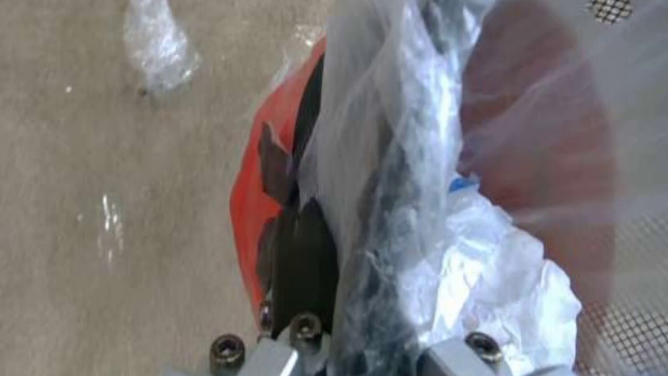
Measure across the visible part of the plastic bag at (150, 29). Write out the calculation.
Real span ~ 5.8 cm
Endpoints: (124, 42), (174, 18)
Span in the image = sqrt((174 - 124)**2 + (42 - 18)**2) = 55 px
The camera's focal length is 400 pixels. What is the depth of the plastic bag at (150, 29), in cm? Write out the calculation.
Distance from the camera = focal length * real span / span in the image = 400 * 5.8 / 55 = 42.2 cm
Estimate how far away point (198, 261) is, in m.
0.480
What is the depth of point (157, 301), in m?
0.457
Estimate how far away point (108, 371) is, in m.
0.428
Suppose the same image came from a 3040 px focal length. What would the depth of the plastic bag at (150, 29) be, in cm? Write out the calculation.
Distance from the camera = focal length * real span / span in the image = 3040 * 5.8 / 55 = 320.6 cm
